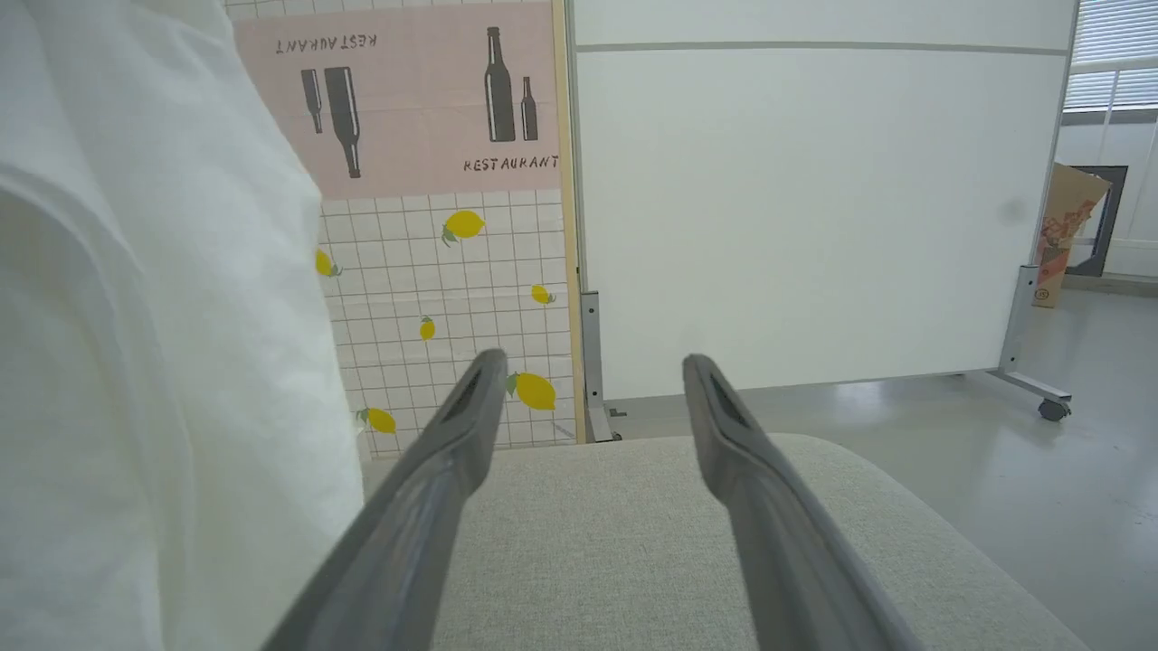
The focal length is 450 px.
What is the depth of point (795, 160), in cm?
99.3
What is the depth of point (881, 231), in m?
1.044
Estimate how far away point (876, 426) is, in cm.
109.4
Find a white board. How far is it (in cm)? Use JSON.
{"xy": [814, 179], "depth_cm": 100.5}
